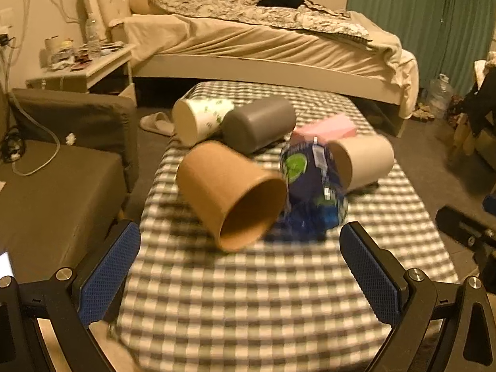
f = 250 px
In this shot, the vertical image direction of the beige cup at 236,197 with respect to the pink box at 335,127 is down.
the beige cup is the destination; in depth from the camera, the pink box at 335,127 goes closer
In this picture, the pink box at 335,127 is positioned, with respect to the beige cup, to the right.
